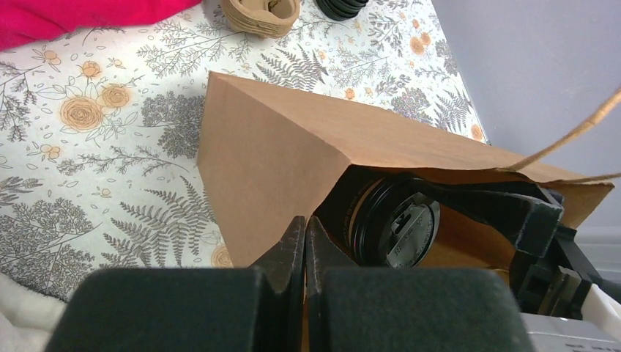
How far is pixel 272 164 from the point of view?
168mm

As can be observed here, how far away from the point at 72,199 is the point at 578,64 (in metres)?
0.868

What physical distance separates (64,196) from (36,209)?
2.6 centimetres

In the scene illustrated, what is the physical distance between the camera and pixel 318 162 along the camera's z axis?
0.128m

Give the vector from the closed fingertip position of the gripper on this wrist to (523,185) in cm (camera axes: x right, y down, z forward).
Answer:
(11.1, -1.5, 1.1)

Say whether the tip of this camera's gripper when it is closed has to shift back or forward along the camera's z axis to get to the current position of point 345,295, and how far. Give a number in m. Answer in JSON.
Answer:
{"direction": "back", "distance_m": 0.115}

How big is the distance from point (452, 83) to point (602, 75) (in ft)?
0.856

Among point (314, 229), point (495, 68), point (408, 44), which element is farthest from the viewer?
point (495, 68)

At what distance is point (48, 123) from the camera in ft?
1.107

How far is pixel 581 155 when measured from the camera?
66.3cm

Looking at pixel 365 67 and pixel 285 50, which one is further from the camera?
pixel 365 67

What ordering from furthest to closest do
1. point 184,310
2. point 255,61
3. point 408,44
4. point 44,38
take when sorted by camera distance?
point 408,44 > point 255,61 > point 44,38 > point 184,310

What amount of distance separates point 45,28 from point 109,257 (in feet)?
0.829

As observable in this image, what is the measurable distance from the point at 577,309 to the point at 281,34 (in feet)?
1.432

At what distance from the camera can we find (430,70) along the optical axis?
2.209 feet

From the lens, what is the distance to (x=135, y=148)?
374mm

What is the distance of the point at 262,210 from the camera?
0.174 meters

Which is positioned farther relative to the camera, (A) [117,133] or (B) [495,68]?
(B) [495,68]

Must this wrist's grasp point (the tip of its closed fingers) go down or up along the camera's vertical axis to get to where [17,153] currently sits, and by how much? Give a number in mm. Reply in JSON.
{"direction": "up", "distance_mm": 45}

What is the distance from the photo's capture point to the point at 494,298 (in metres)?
0.032

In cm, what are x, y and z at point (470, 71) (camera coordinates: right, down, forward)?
(39.2, -26.7, 77.4)

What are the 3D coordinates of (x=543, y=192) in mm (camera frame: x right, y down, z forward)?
(113, 6, 152)

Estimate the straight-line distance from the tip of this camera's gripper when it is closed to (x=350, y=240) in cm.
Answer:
9.5

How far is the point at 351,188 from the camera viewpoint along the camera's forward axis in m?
0.245

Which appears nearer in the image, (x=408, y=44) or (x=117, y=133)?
(x=117, y=133)

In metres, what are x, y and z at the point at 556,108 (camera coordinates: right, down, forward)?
(0.525, -0.151, 0.669)

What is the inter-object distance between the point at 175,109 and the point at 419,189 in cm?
32.4
